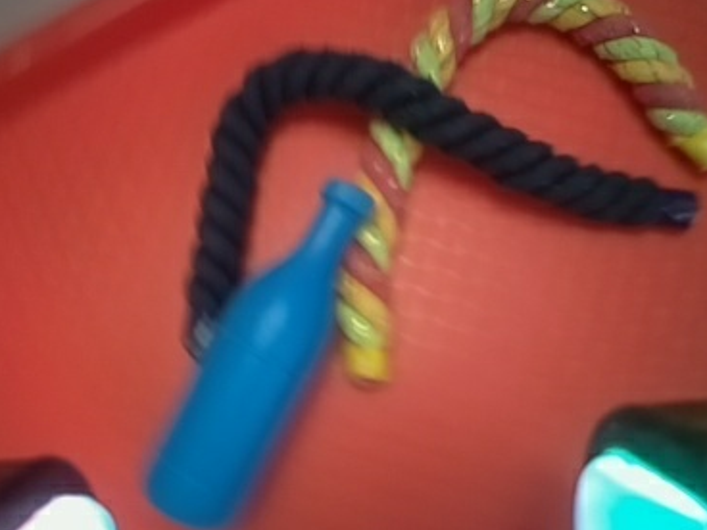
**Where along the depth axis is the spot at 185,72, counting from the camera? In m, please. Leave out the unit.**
0.221

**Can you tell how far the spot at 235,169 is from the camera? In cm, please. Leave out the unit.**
19.8

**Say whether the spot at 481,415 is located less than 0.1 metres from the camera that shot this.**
no

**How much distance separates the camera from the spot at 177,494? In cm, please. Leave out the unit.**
16.8

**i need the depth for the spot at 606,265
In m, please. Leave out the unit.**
0.204

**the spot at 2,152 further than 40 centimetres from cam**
no

